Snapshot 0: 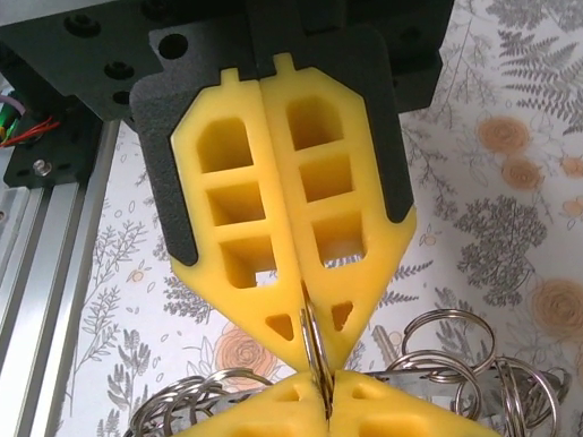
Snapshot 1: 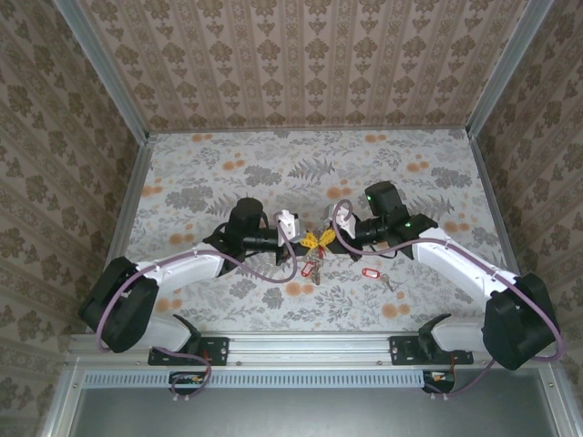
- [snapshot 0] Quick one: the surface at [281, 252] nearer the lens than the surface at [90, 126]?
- Yes.
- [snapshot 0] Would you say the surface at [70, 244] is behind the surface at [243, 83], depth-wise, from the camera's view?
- Yes.
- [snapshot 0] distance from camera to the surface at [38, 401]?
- 27.6 cm.
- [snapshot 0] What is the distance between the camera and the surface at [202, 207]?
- 9.1 cm.
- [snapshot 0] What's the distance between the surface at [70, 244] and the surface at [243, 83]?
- 30.1 cm.
